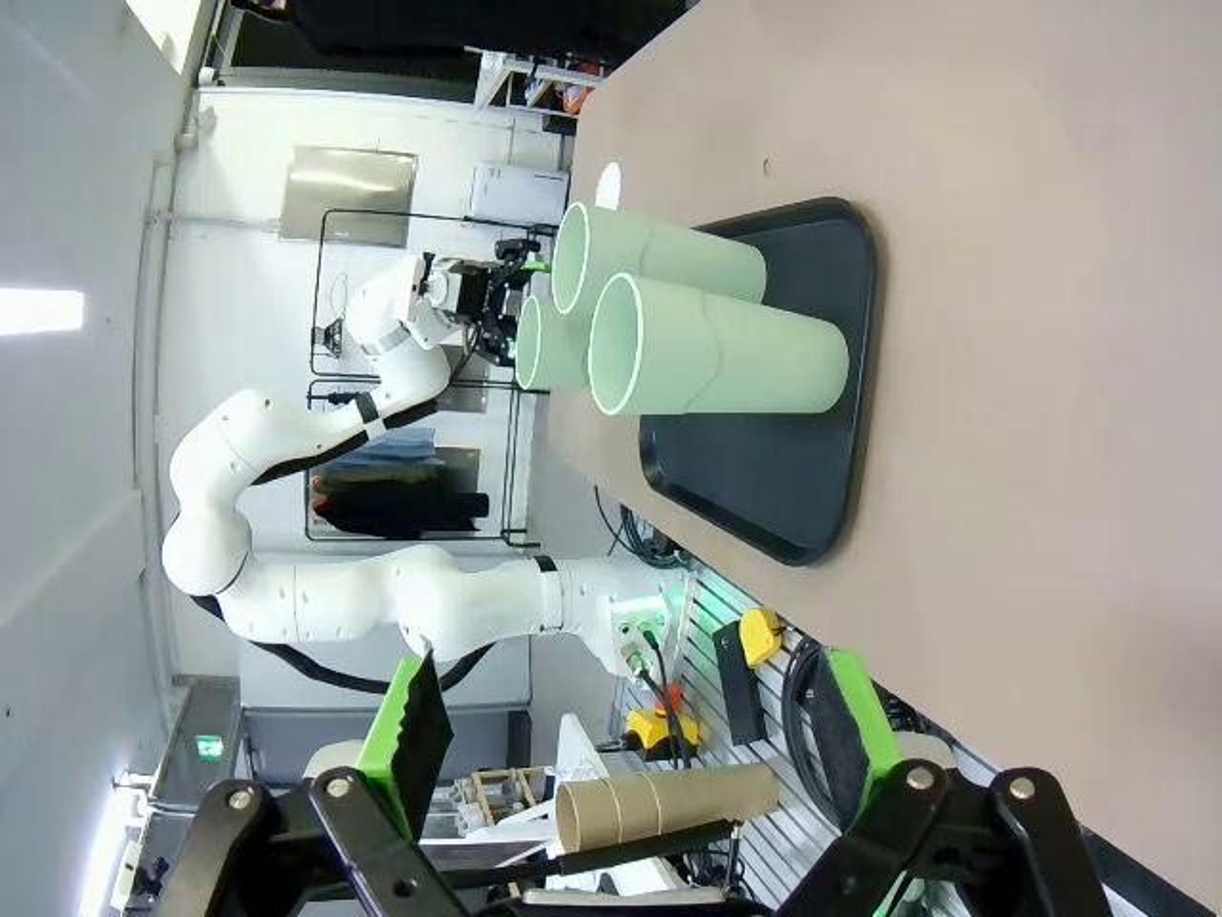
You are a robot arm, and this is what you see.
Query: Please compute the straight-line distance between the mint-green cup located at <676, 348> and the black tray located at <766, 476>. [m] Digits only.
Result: 0.187
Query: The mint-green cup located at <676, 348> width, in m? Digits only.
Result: 0.071
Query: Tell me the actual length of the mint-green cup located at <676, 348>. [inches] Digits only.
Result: 6.7
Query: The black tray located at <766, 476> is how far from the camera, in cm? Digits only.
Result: 53.7
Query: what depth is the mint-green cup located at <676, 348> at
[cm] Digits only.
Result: 38.6
